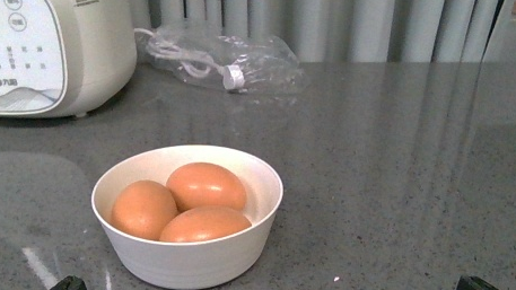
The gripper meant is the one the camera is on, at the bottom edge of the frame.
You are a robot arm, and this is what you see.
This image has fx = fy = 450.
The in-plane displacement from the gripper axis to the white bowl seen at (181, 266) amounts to 32 millimetres to the left and 90 millimetres down.
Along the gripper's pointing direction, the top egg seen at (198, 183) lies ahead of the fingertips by 185 millimetres.
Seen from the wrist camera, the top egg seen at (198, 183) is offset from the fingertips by 27 millimetres to the left.
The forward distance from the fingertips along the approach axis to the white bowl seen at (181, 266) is 115 millimetres.
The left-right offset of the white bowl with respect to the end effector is 32 millimetres to the left.
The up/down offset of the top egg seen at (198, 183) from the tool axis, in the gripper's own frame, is 77 millimetres down.
